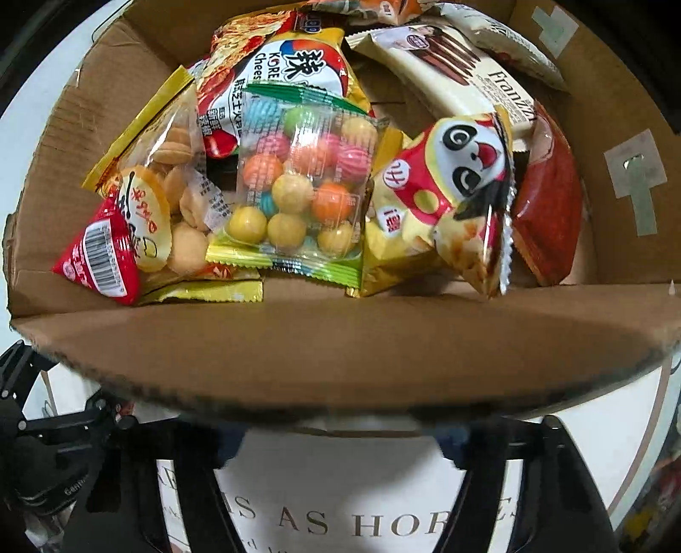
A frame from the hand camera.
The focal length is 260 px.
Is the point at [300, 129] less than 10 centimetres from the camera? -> Nope.
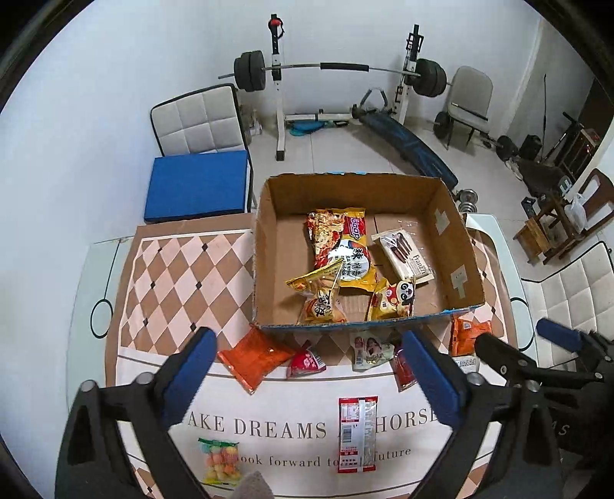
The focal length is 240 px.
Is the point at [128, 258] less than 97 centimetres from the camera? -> Yep.
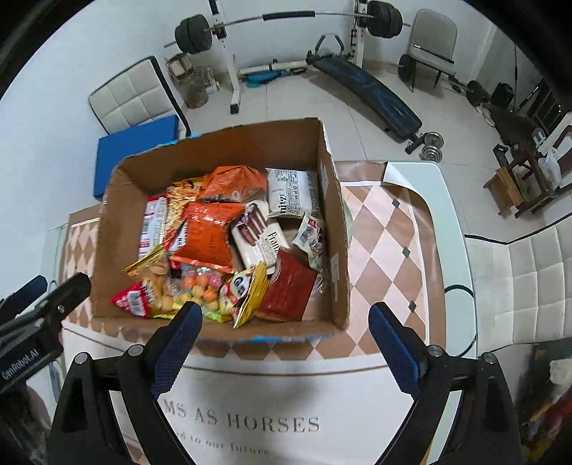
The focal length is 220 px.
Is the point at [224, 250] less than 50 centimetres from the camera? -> Yep.
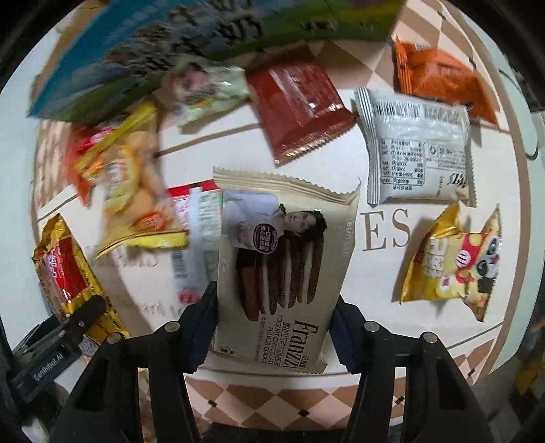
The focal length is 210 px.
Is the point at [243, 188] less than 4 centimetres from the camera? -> Nope.
